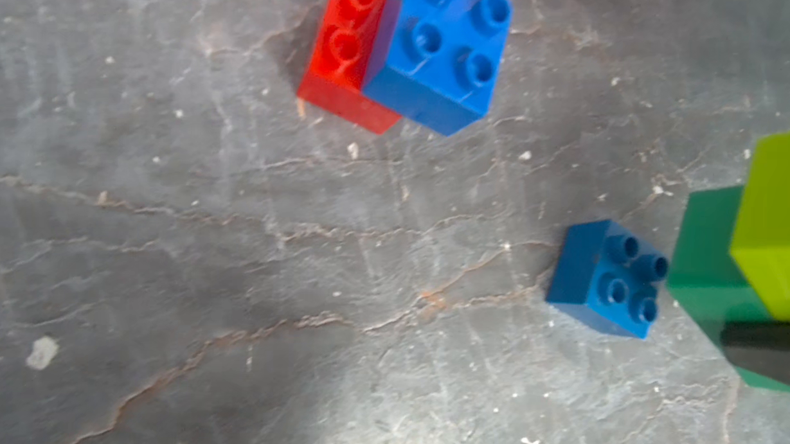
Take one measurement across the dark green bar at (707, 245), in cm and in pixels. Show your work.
True size ~ 3.9 cm
Edges: (695, 192), (725, 323)
Size in pixels = sqrt((725 - 695)**2 + (323 - 192)**2) = 134 px
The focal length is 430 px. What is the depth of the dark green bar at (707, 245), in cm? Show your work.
Depth = focal length * true size / size in pixels = 430 * 3.9 / 134 = 12.5 cm
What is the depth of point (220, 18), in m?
0.133
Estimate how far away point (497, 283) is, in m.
0.162
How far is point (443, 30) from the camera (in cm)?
10.8
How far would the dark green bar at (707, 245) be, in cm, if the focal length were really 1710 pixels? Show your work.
Depth = focal length * true size / size in pixels = 1710 * 3.9 / 134 = 49.8 cm
